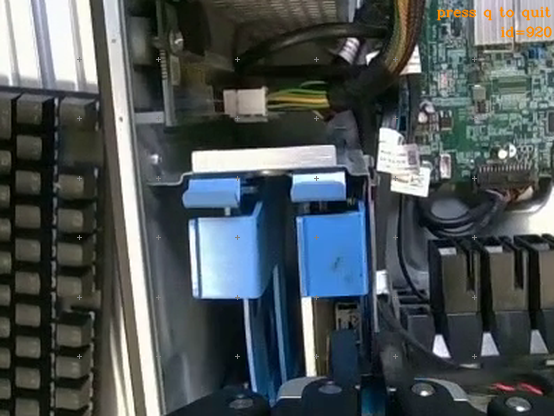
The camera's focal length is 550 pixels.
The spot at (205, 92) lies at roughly 18cm from the camera.
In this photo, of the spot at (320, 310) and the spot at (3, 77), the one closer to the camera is the spot at (320, 310).
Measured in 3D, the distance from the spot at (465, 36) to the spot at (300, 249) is 18cm.
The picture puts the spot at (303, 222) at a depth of 17cm.
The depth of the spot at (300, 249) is 17cm.
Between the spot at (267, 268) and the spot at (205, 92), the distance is 6cm.
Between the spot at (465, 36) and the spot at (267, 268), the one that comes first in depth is the spot at (267, 268).
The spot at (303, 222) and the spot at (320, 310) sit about 3cm from each other.
